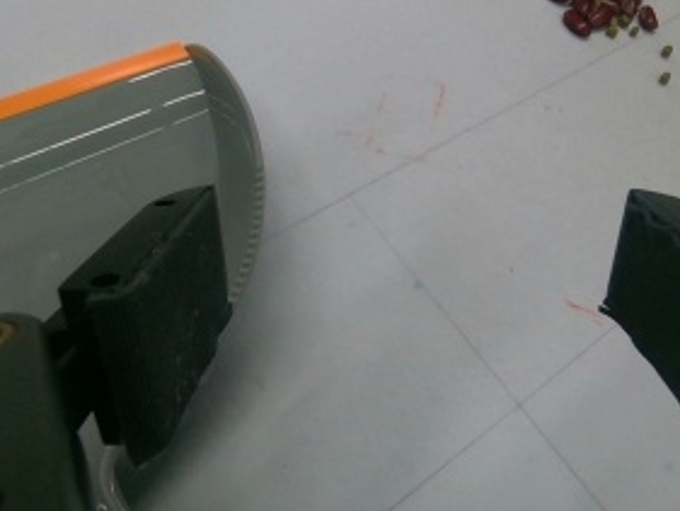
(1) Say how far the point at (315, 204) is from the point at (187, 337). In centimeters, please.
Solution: Approximately 10.4 centimetres.
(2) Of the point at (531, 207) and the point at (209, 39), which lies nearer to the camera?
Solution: The point at (531, 207).
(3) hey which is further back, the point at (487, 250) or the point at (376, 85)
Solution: The point at (376, 85).
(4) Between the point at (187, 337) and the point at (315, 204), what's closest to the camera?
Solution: The point at (187, 337).
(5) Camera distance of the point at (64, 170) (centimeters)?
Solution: Approximately 19.1 centimetres.
